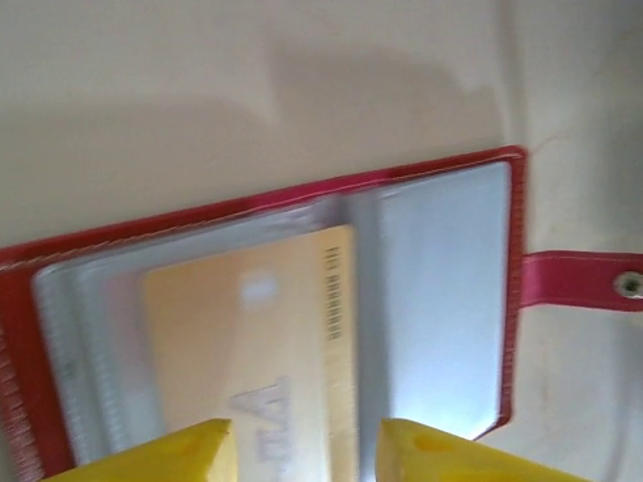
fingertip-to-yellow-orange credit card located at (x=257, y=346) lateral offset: Left by 0.5 in.
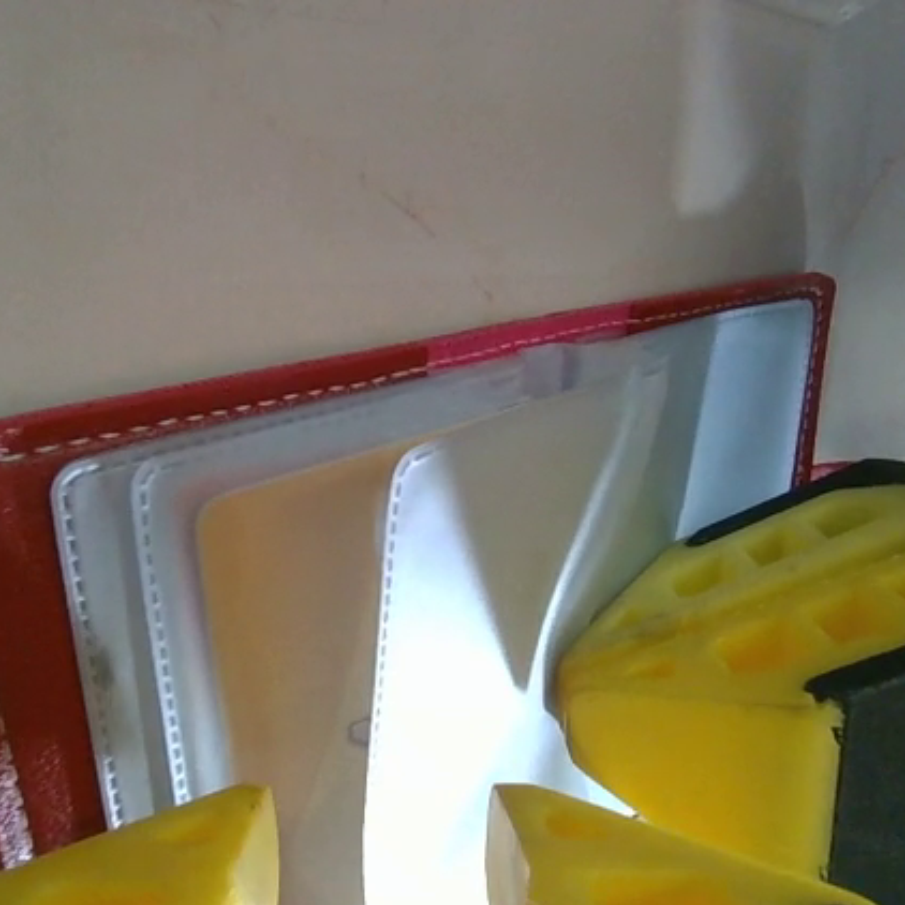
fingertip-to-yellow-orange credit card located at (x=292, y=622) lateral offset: Left by 0.4 in.
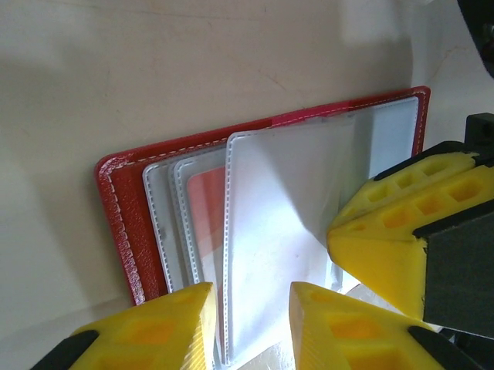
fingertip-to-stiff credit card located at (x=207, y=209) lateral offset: Left by 0.6 in.
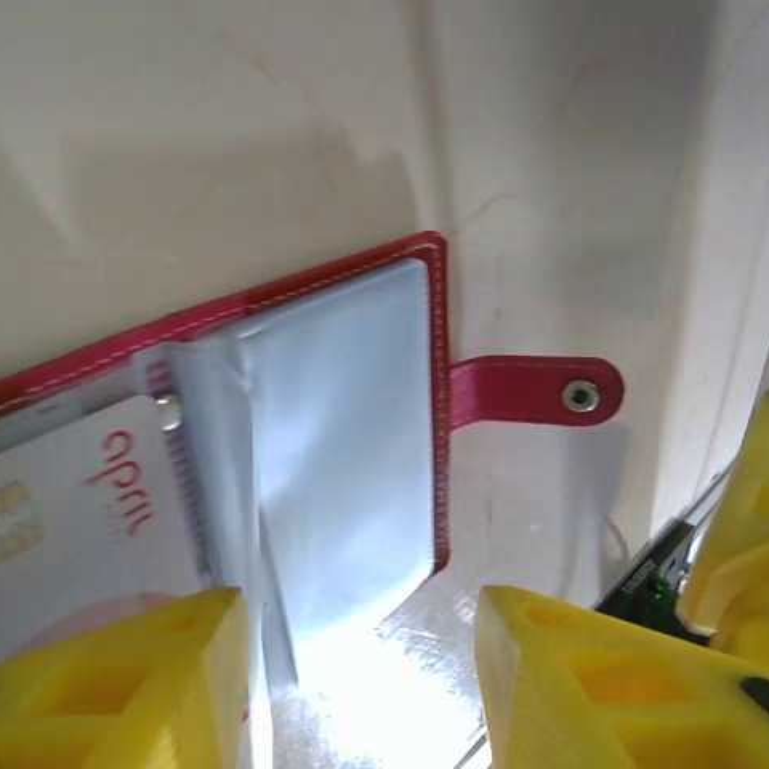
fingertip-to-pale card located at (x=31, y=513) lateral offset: Left by 1.9 in.
